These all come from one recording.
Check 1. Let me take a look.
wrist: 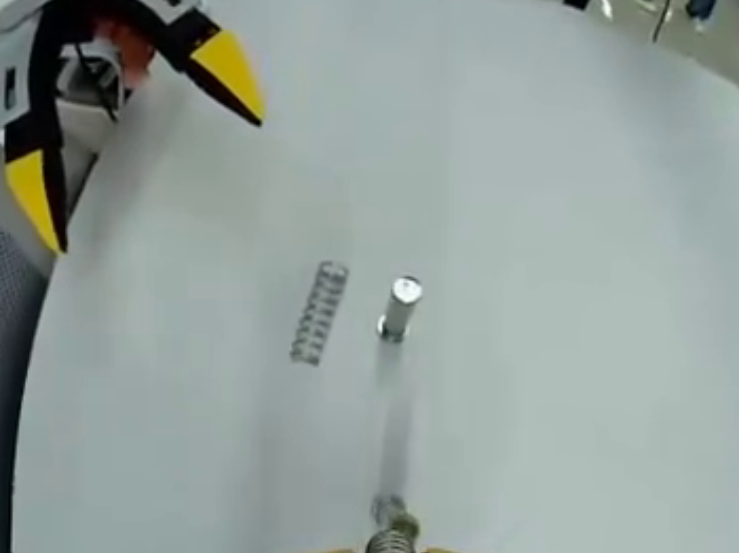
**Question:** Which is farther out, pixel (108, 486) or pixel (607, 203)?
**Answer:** pixel (607, 203)

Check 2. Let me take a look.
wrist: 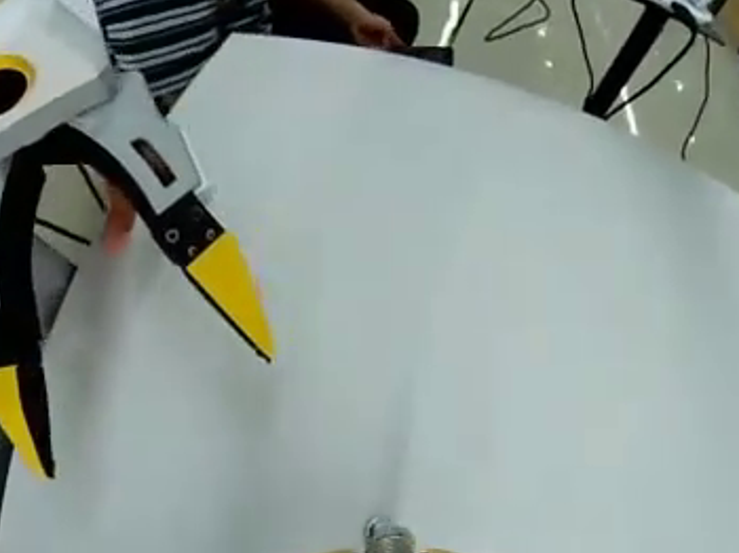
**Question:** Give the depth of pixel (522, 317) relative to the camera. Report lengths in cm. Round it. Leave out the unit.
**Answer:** 26

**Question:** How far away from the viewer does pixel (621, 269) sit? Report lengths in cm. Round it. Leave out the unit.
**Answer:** 29

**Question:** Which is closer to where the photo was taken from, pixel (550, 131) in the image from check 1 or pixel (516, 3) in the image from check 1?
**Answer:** pixel (550, 131) in the image from check 1

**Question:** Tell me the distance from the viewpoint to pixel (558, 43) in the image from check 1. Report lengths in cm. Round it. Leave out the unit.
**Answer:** 35

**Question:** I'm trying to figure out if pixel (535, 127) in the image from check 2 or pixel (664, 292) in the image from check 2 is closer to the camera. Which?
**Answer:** pixel (664, 292) in the image from check 2

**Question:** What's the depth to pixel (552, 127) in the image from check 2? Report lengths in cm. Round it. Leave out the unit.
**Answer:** 35

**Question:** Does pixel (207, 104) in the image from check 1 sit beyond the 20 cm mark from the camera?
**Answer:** Yes.

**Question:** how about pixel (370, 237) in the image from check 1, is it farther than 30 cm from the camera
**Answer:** No.

